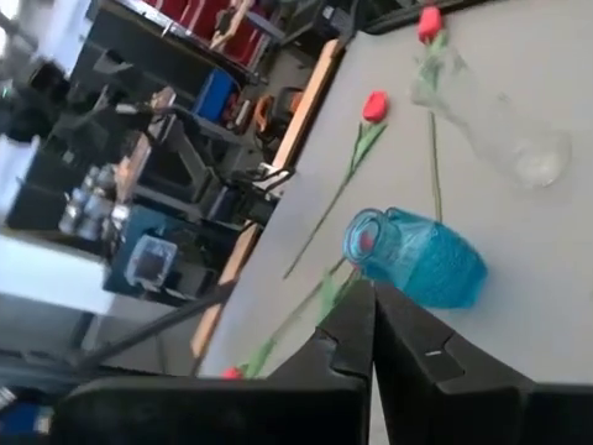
1. how far is the blue vase seen at column 415, row 257 in front of gripper along the direction its pointing
Roughly is fine.
18 centimeters
2. L/R offset to the blue vase seen at column 415, row 257 from the tips? Roughly is fine.
Right: 5 centimeters
